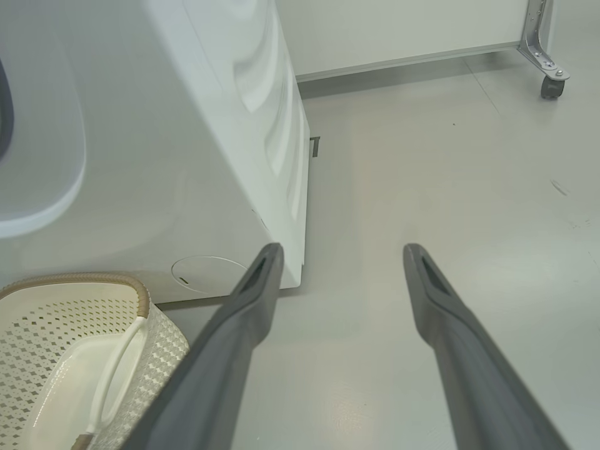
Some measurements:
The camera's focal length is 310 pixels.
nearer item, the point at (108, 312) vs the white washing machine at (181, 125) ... white washing machine at (181, 125)
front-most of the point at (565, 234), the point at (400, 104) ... point at (565, 234)
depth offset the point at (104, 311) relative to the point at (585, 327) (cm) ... 11
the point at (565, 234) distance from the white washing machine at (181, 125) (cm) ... 46
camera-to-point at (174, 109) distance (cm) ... 22
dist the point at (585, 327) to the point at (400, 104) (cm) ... 55
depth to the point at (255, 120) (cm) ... 32
